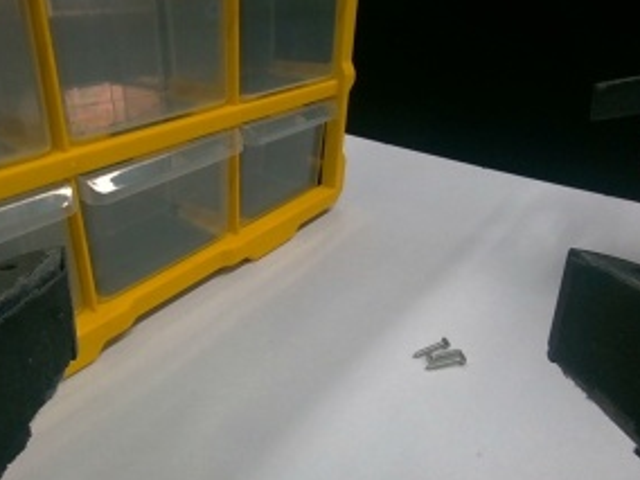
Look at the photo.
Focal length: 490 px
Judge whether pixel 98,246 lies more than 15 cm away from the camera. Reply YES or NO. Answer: YES
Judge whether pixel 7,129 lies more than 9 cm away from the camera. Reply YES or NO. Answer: YES
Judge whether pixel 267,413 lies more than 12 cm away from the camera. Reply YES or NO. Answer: YES
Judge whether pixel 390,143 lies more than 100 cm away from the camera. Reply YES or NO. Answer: NO
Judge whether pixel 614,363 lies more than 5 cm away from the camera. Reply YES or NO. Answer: YES
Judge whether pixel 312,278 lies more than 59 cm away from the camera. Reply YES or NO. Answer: NO
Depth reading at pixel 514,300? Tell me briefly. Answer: Seen from the camera, pixel 514,300 lies at a depth of 35.6 cm.
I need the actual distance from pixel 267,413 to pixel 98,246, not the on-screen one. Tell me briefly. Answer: The vector from pixel 267,413 to pixel 98,246 has a length of 12.7 cm.
